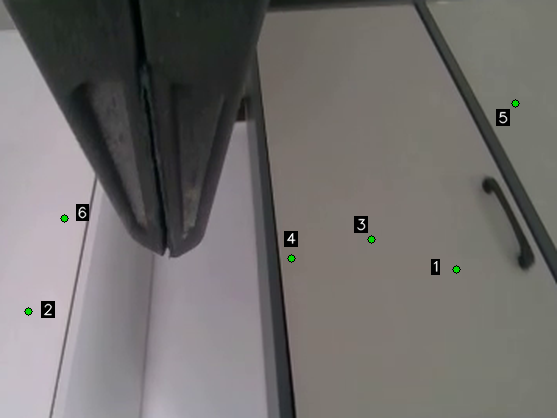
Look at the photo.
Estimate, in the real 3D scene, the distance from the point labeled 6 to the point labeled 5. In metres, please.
0.458
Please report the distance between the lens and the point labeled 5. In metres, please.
0.550
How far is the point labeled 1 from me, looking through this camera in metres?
0.419
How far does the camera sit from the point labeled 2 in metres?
0.379
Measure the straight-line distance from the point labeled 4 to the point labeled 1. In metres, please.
0.128
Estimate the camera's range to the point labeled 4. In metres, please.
0.418
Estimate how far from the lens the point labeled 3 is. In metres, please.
0.431
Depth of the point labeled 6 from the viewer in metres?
0.437
